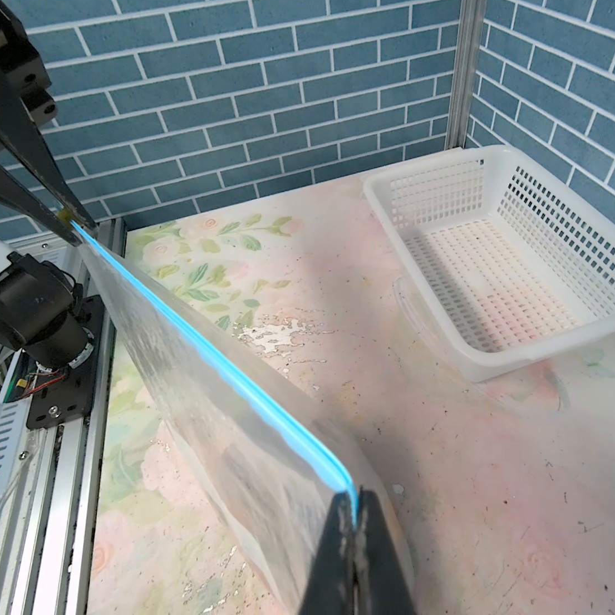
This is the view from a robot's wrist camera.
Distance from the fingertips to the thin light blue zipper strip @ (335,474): 14 mm.
